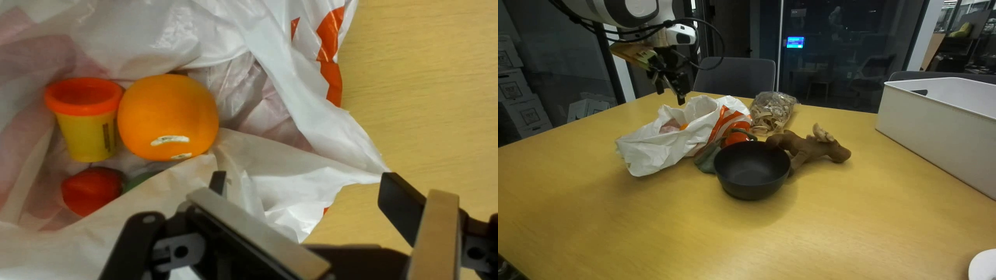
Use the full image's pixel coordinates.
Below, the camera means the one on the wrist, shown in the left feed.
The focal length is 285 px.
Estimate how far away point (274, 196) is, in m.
0.231
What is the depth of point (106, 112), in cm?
21.3
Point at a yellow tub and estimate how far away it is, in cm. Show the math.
Location: (87, 134)
Opposite edges: (74, 160), (86, 78)
Size in the image = sqrt((86 - 74)^2 + (160 - 78)^2) = 83 px
Physical size: about 6.7 cm
Depth = focal length * physical size / size in the image = 285 * 6.7 / 83 = 23.0 cm
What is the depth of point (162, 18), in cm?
20.4
